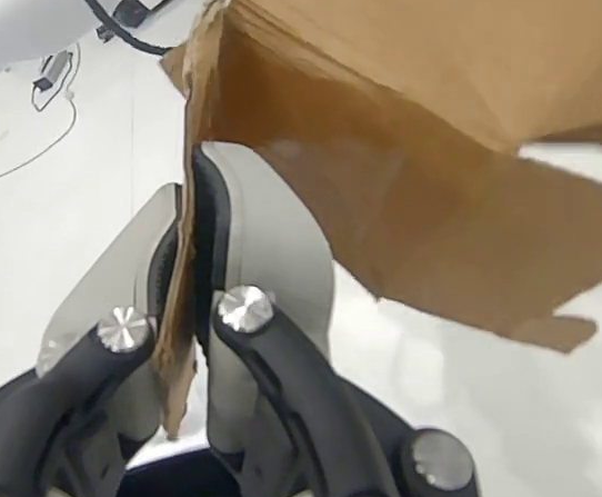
Please compare the point at column 130, row 162 and the point at column 179, row 281 and say which is nearer to the camera.
Answer: point at column 179, row 281
What's the spatial distance between the point at column 589, row 370 and the point at column 137, row 103 in centimetres?
Answer: 225.1
100 centimeters — is the point at column 137, row 103 closer than that to the camera? Reply YES or NO.
Answer: NO.
Is the point at column 286, row 298 set back farther from the camera than the point at column 143, row 91? Reply YES or NO.
Answer: NO.
What's the distance to the point at column 589, row 370 from the camera position in centimetres?
Answer: 34.5
How far are the point at column 559, row 404 and the point at column 143, row 91 from each other in centimetres?
Answer: 229.6
Depth estimate for the point at column 559, row 404, please. Give it in centimetres.
Answer: 34.3
